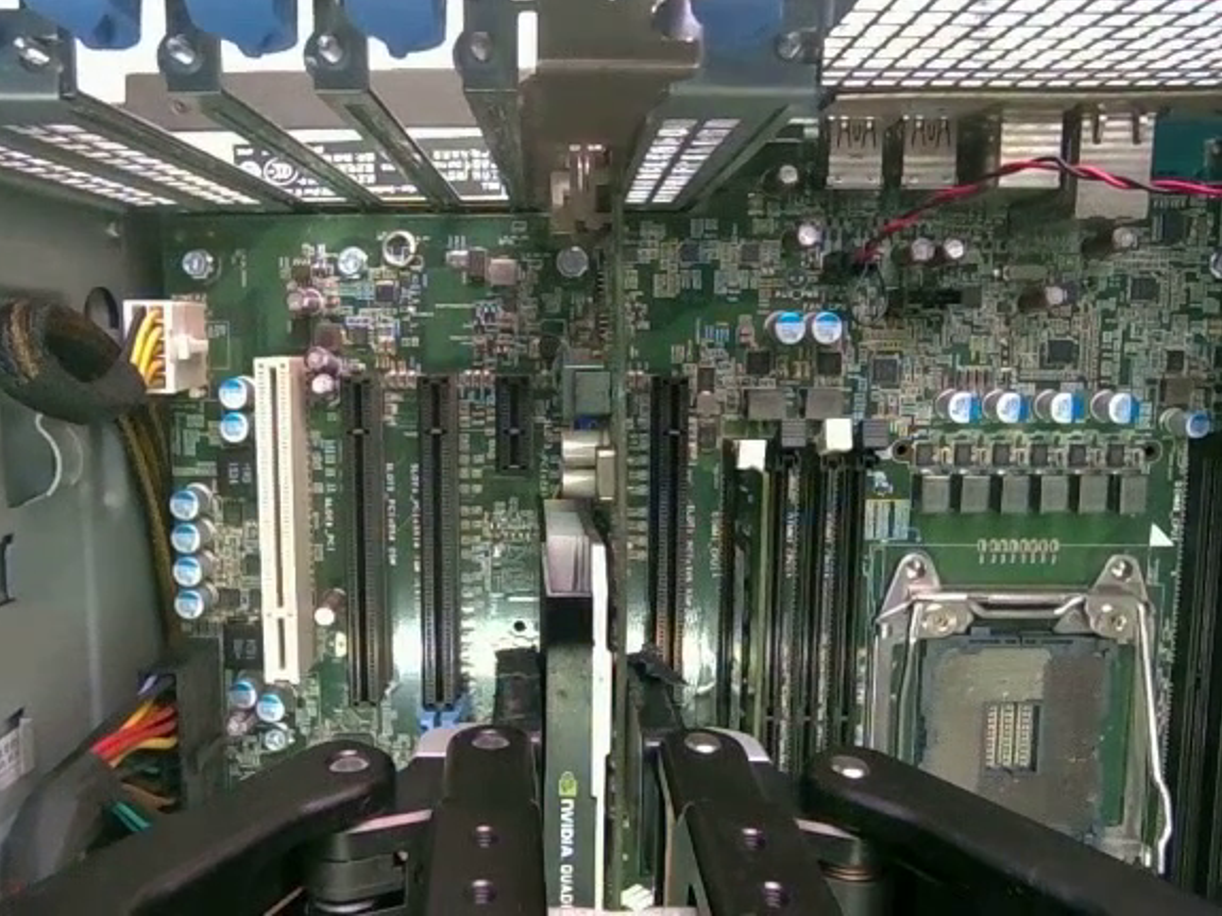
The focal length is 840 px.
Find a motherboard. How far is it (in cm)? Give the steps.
Location: (876, 485)
Opposite edges: (199, 562), (1185, 491)
Size in pixels = √((1185 − 199)² + (562 − 491)²) = 989 px
True size ≈ 26.7 cm
Depth = focal length × true size / size in pixels = 840 × 26.7 / 989 = 22.7 cm
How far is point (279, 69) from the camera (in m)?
0.114
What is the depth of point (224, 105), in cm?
12.2
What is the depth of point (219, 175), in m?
0.174
